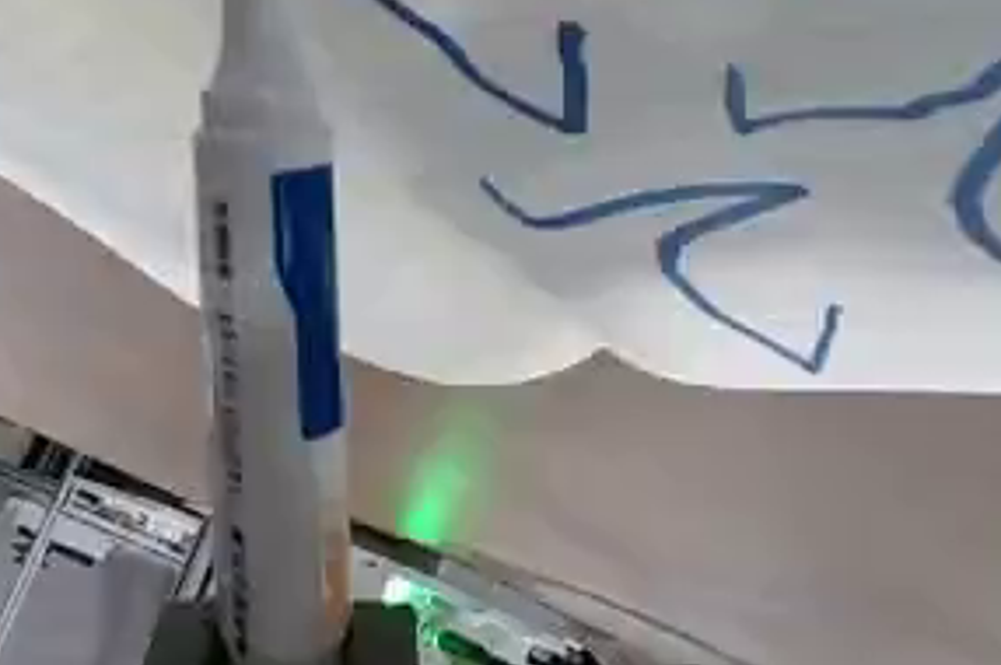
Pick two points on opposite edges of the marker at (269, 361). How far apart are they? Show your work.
Actual size ≈ 1.3 cm
Opposite edges: (208, 364), (341, 358)
Size in the image = √((341 − 208)² + (364 − 358)²) = 133 px
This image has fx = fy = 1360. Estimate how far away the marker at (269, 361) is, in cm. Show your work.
Distance = focal length × actual size ÷ size in the image = 1360 × 1.3 ÷ 133 = 13.3 cm
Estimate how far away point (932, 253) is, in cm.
15.6
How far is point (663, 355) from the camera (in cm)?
22.5
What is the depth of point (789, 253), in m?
0.171
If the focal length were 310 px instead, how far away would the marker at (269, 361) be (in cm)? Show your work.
Distance = focal length × actual size ÷ size in the image = 310 × 1.3 ÷ 133 = 3.0 cm
